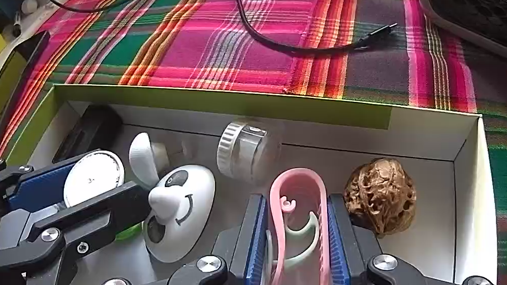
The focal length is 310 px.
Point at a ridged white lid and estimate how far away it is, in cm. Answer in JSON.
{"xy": [247, 153], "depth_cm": 12.1}
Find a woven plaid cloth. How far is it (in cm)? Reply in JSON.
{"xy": [214, 39], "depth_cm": 20.6}
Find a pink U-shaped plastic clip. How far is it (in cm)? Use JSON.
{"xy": [295, 187], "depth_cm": 12.1}
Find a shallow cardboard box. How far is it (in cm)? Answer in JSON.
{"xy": [224, 102], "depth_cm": 13.3}
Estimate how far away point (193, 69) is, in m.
0.195
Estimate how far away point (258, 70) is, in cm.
18.6
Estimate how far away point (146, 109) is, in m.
0.151
